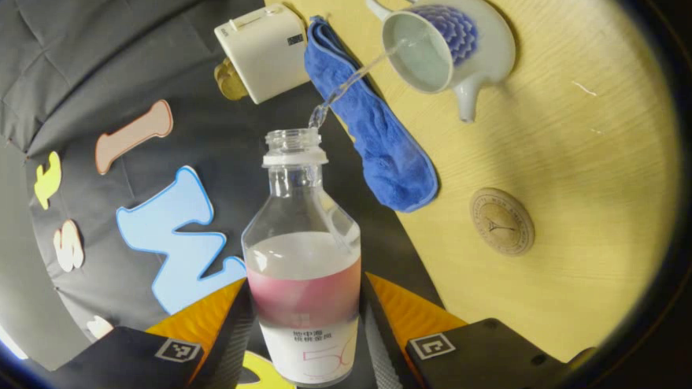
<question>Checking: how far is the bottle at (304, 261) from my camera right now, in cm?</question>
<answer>10.4cm</answer>
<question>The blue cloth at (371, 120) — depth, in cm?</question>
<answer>37.7cm</answer>
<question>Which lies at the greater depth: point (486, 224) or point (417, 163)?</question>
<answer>point (417, 163)</answer>
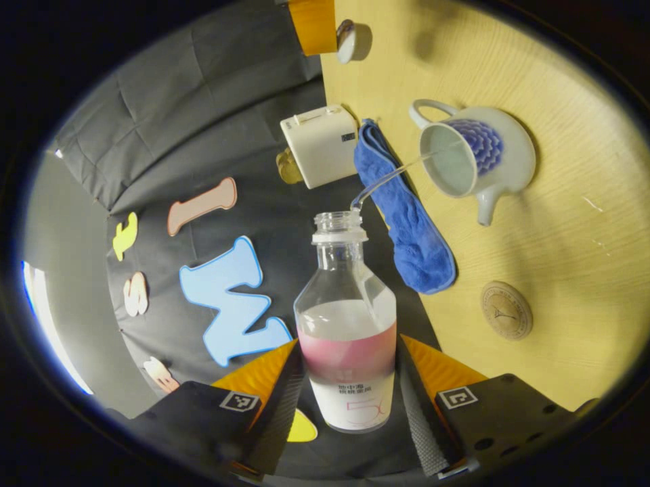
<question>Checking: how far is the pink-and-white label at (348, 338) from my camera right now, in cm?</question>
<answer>9.4cm</answer>
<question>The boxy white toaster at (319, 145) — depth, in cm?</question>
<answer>46.9cm</answer>
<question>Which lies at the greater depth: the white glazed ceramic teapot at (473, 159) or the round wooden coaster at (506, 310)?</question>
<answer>the round wooden coaster</answer>
